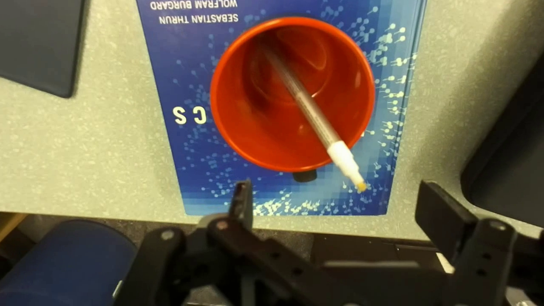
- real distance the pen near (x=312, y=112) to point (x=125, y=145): 23.2 cm
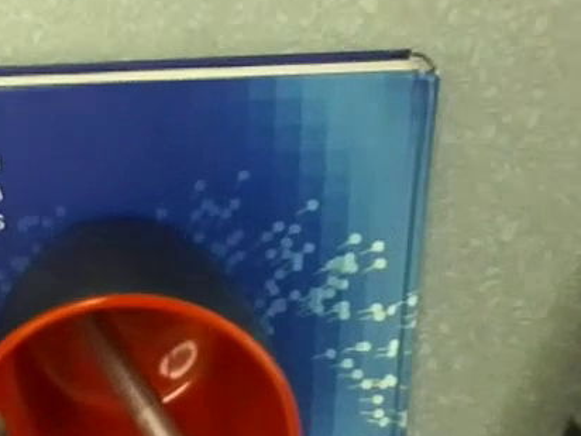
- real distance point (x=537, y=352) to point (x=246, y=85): 16.2 cm
